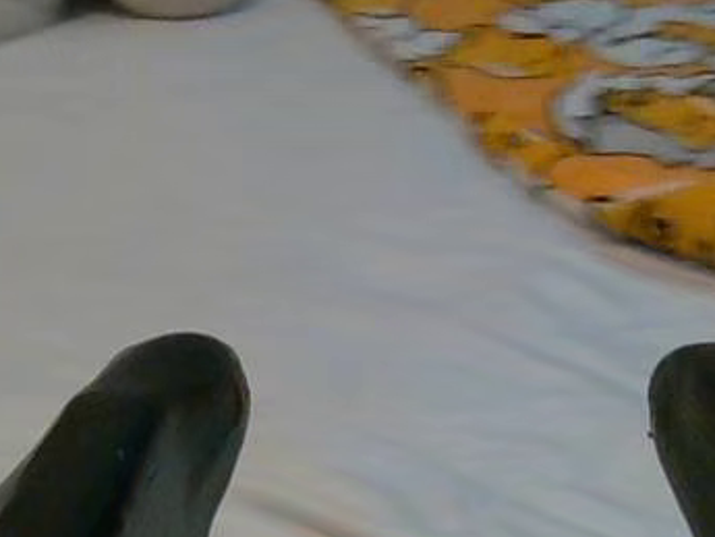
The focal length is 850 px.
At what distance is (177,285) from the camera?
0.504m

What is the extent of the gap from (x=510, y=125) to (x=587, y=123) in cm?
5.8

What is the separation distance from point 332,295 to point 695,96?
388mm

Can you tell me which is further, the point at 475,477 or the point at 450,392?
the point at 450,392

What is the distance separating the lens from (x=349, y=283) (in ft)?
1.632

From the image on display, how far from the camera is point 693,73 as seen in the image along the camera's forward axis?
748 millimetres

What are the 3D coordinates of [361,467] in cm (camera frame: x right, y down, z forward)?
(0.2, 8.4, 36.3)

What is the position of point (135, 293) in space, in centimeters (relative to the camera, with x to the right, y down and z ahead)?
(-12.6, 1.5, 49.6)

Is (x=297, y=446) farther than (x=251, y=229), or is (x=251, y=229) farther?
(x=251, y=229)

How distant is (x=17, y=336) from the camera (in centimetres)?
46.0

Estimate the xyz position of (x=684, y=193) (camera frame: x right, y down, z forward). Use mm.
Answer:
(188, -43, 490)

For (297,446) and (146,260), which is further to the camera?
(146,260)

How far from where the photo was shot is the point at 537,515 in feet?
1.104

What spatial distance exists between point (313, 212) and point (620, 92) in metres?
0.302

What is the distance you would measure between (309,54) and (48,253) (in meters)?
0.408

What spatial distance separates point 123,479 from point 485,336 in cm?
38.8

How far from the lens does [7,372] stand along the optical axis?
433 millimetres

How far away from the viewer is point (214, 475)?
0.096 m

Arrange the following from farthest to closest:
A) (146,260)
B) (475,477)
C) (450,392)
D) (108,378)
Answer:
1. (146,260)
2. (450,392)
3. (475,477)
4. (108,378)

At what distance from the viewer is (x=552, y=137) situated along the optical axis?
636 millimetres

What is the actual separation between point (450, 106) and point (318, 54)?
201 millimetres

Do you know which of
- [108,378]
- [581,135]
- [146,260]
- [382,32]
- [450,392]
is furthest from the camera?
[382,32]

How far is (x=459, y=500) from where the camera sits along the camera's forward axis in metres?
0.345
